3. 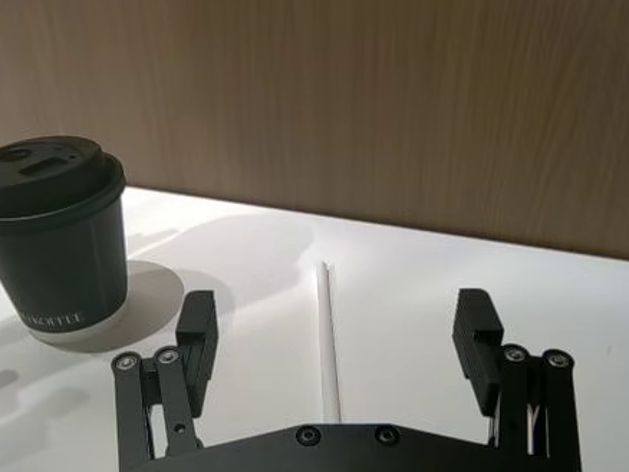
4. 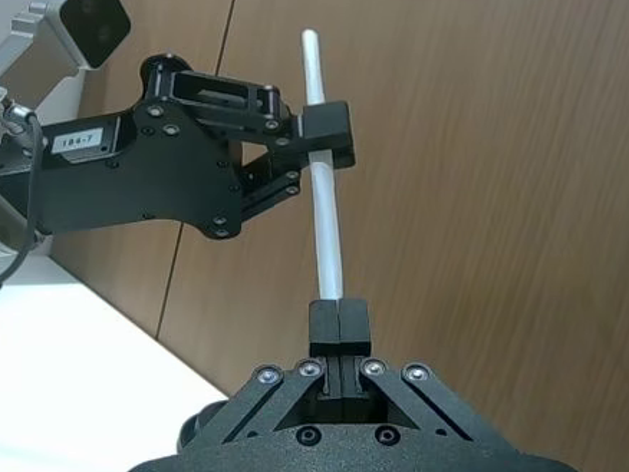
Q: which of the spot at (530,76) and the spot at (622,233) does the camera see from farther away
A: Between the spot at (530,76) and the spot at (622,233), the greater distance from the camera belongs to the spot at (530,76).
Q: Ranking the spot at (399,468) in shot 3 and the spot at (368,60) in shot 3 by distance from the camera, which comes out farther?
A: Given the spot at (399,468) in shot 3 and the spot at (368,60) in shot 3, the farther one from the lens is the spot at (368,60) in shot 3.
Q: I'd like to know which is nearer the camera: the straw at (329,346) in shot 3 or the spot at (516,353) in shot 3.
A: Weighing the straw at (329,346) in shot 3 against the spot at (516,353) in shot 3 for camera distance, the nearer is the spot at (516,353) in shot 3.
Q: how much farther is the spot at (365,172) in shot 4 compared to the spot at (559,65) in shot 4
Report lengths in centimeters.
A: The offset in depth of the spot at (365,172) in shot 4 relative to the spot at (559,65) in shot 4 is 13.7cm.
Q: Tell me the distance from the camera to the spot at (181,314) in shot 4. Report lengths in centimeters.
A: The camera sees the spot at (181,314) in shot 4 at a depth of 79.4cm.
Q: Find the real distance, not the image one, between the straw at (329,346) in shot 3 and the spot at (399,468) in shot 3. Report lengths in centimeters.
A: The distance from the straw at (329,346) in shot 3 to the spot at (399,468) in shot 3 is 23.7cm.
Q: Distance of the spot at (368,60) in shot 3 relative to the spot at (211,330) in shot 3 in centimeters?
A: The Euclidean distance from the spot at (211,330) in shot 3 to the spot at (368,60) in shot 3 measures 27.6cm.
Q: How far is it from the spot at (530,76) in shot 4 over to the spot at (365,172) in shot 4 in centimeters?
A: Between the spot at (530,76) in shot 4 and the spot at (365,172) in shot 4, the distance is 18.1cm.
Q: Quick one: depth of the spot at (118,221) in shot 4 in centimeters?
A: Looking through the camera, the spot at (118,221) in shot 4 is about 25.9cm away.
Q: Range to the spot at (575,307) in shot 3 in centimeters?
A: From the lens, the spot at (575,307) in shot 3 is about 38.2cm away.
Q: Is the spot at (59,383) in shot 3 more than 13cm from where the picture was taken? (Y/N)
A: Y
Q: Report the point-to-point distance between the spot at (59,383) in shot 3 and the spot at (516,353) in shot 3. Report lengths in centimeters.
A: The segment joining the spot at (59,383) in shot 3 and the spot at (516,353) in shot 3 has a length of 26.2cm.
